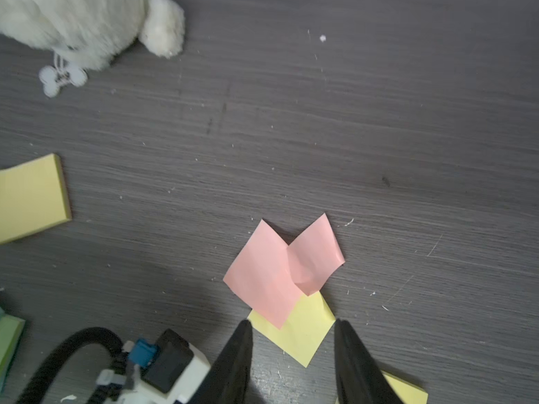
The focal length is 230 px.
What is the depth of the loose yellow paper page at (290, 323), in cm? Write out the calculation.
True size: about 6.3 cm
Edges: (275, 344), (313, 294)
Size in pixels = sqrt((313 - 275)^2 + (344 - 294)^2) = 63 px
Depth = focal length * true size / size in pixels = 230 * 6.3 / 63 = 23.0 cm
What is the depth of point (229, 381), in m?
0.064
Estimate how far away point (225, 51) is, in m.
0.294
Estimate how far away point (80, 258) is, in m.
0.262
